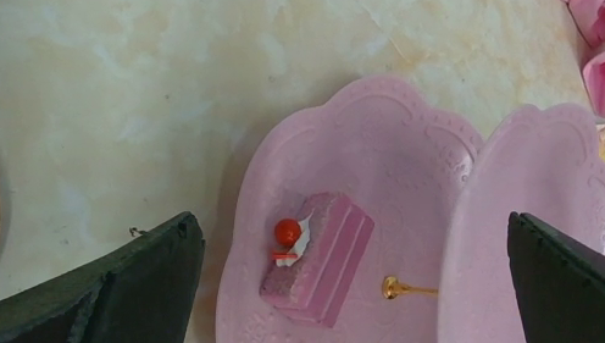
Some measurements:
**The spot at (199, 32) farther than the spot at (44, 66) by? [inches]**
The spot at (199, 32) is farther by 2 inches.

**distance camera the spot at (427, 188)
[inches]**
14 inches from the camera.

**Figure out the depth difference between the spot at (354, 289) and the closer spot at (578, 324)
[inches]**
It's 8 inches farther away.

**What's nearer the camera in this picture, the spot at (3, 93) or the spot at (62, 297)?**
The spot at (62, 297) is closest.

